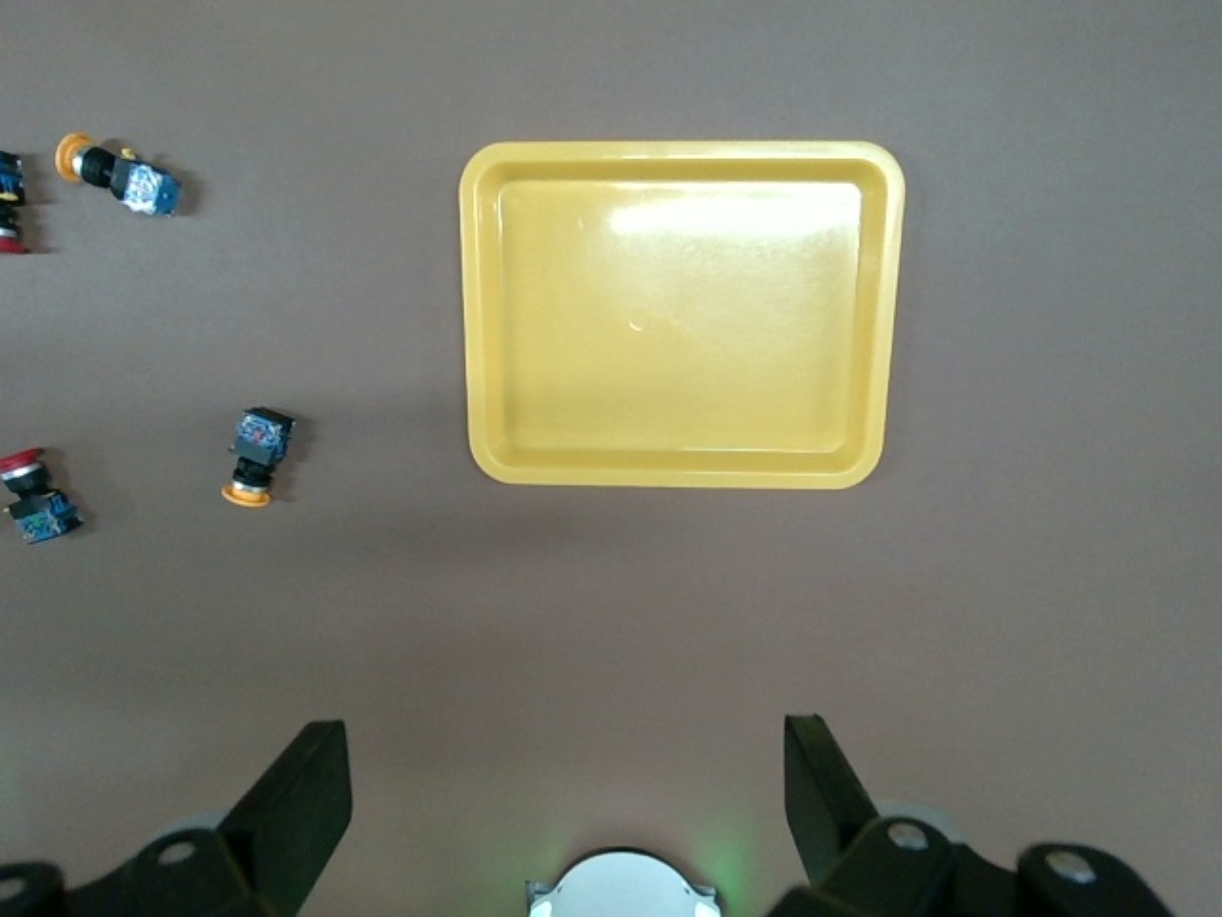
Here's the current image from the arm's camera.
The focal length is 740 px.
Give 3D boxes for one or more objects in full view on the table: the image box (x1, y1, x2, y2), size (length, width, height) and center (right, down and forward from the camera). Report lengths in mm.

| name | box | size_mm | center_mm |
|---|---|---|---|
| yellow plastic tray | [460, 141, 903, 489] | [327, 261, 27] | [51, -109, 584] |
| small toy figure | [221, 407, 296, 508] | [84, 41, 30] | [-298, -3, 630] |

